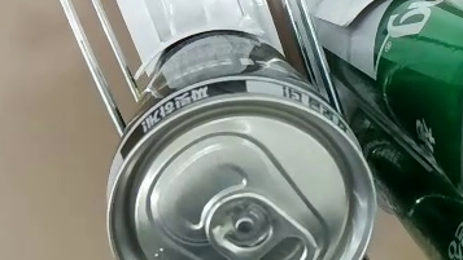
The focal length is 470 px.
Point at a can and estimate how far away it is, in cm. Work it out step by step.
Pixel: (243, 205)
Edges: (124, 133), (364, 247)
Span in the image = √((364 − 124)² + (247 − 133)²) = 266 px
Physical span ≈ 5.4 cm
Depth = focal length × physical span / span in the image = 470 × 5.4 / 266 = 9.5 cm
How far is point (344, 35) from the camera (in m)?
0.169
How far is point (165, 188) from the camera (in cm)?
8.8
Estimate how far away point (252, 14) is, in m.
0.208
